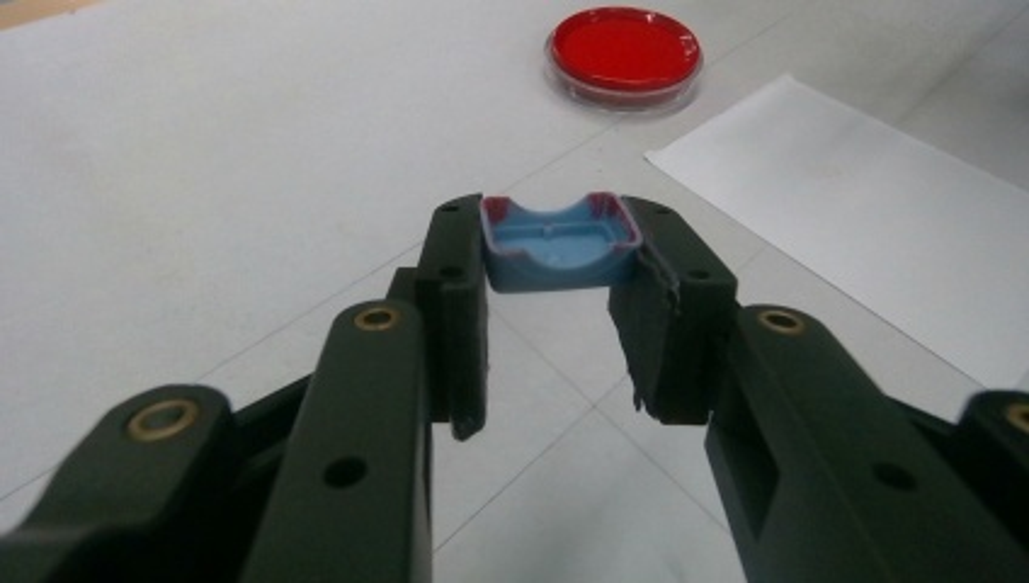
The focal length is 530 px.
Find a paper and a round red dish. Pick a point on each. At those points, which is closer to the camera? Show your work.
Paper: pixel (899, 222), depth ≈ 21.5 cm
Round red dish: pixel (622, 49), depth ≈ 26.8 cm
Comparison: 21.5 < 26.8
Closer: paper
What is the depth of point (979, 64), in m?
0.284
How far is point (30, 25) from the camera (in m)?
0.305
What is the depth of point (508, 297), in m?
0.192
